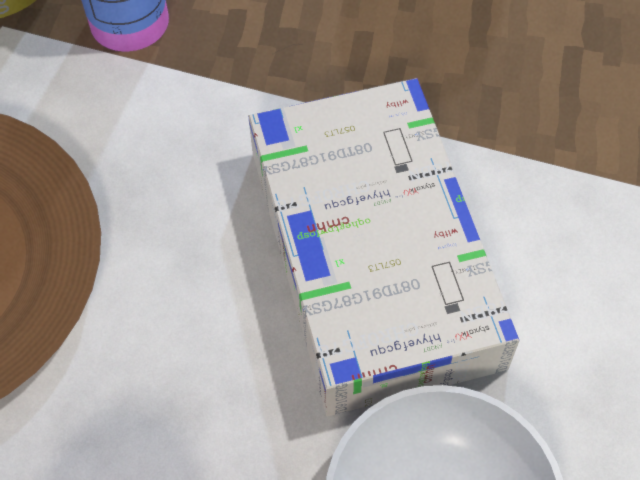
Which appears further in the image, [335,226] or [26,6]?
[26,6]

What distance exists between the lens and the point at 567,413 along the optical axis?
0.500m

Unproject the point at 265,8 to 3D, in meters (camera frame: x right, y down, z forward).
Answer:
(-0.033, -0.140, 0.629)

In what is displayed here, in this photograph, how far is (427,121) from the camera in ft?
1.772

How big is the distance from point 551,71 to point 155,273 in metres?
0.256

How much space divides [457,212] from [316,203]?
0.229ft

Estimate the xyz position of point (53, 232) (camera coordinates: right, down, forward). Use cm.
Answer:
(-13.9, -0.4, 54.1)

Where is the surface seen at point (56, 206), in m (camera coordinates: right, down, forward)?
(-0.139, -0.018, 0.548)

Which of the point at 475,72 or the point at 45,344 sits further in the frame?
the point at 475,72

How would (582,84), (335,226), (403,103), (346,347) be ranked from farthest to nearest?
1. (582,84)
2. (403,103)
3. (335,226)
4. (346,347)

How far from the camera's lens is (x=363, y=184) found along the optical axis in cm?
52.1

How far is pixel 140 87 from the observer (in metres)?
0.600

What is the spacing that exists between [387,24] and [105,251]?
0.217m

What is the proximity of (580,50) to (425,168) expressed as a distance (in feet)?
0.495

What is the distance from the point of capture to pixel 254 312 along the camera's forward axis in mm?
529

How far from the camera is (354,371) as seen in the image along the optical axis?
47.2cm

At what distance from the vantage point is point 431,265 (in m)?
0.498

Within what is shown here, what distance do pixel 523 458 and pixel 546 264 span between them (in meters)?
0.113

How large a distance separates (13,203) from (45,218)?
0.024 metres

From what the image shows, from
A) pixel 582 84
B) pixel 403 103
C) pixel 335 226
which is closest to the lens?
pixel 335 226

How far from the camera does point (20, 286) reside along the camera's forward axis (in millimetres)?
532

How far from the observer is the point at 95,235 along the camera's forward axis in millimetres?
535

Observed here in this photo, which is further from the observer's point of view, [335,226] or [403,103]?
[403,103]
